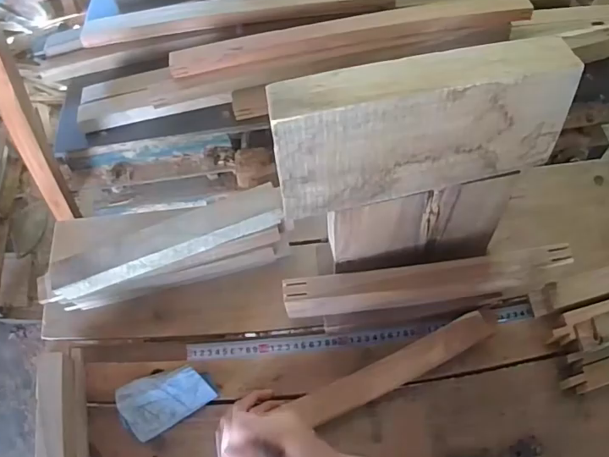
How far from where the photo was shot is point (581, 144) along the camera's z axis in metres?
0.915

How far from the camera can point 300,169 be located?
0.414m

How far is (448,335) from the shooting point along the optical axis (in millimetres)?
587

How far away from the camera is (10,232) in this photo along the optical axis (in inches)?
66.85

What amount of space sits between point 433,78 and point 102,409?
1.821 ft

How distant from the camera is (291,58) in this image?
85.8 cm

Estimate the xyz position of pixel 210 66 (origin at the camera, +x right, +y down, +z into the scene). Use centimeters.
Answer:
(-15.7, -27.2, 83.8)

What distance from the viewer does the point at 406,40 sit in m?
0.846

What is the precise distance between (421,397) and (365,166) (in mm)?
317

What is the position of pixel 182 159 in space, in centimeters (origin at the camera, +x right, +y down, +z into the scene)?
(-22.4, -12.5, 93.1)

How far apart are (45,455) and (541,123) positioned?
62.9 centimetres

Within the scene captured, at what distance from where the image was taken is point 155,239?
0.573 metres

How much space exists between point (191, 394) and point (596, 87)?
2.903 feet

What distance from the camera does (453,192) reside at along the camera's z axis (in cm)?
49.8

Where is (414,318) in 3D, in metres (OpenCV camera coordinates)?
(0.134, 0.110, 0.618)

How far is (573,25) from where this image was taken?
0.889 meters
